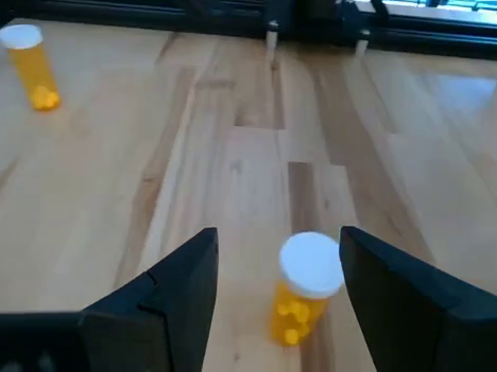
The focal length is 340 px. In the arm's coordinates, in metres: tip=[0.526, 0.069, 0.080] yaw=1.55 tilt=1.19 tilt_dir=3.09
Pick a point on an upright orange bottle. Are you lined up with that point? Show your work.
Upright orange bottle: at (304, 287)
Going straight down, the gripper lands at: (262, 346)
Gap right in the picture ≈ 0.010 m
Gap up in the picture ≈ -0.002 m
Picture right, in the arm's axes = (cos(yaw), sin(yaw)) = (cos(1.55), sin(1.55)) = (0.021, 1.000)
Picture up, in the arm's axes = (-sin(yaw), cos(yaw)) = (-1.000, 0.021)
Move = gap right · picture right + gap up · picture up = 0.010 · (0.021, 1.000) + (-0.002) · (-1.000, 0.021) = (0.002, 0.010) m
New position = tip + move = (0.526, 0.069) + (0.002, 0.010) = (0.528, 0.079) m
Length of the move = √(0.002² + 0.010²) = 0.010 m
Lined up (within 0.02 m)? 0.010 < 0.02, so yes
